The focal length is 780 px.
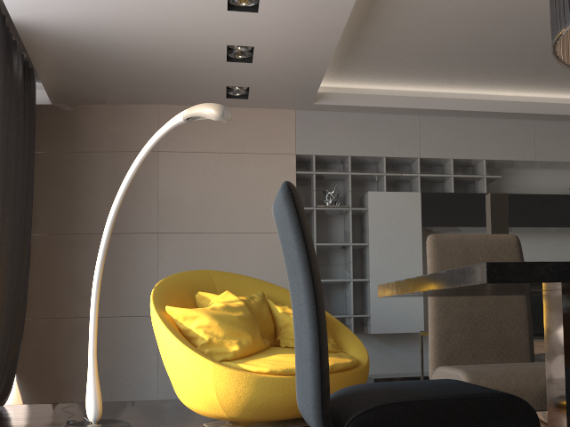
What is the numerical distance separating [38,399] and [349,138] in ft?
11.2

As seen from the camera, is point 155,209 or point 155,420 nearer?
point 155,420

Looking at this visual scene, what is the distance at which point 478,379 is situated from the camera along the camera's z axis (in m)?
2.29

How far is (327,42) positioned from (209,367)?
231 cm

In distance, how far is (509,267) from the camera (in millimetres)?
1386

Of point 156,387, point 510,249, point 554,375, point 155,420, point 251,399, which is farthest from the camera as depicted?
point 156,387

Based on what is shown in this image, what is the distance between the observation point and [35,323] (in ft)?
22.5

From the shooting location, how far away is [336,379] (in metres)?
4.75

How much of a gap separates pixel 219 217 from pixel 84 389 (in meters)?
1.78

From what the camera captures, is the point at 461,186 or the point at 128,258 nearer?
the point at 128,258

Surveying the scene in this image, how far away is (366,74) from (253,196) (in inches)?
56.7

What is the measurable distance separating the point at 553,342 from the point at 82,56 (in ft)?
15.2

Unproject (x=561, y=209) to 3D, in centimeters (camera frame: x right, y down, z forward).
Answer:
(262, -4, 717)

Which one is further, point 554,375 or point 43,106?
point 43,106

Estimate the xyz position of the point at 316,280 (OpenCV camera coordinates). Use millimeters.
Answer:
(67, 142, 1681)

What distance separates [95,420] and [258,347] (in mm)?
1030

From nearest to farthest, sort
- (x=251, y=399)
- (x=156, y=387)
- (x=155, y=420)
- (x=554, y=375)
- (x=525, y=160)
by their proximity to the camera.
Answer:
(x=554, y=375), (x=251, y=399), (x=155, y=420), (x=156, y=387), (x=525, y=160)

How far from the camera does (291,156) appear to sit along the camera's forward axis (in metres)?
7.03

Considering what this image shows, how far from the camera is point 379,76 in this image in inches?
263

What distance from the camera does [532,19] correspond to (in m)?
5.28

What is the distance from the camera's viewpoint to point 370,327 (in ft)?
22.7

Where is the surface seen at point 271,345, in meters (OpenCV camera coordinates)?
(-0.09, 0.89, 5.30)

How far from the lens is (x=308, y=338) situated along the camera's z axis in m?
1.69
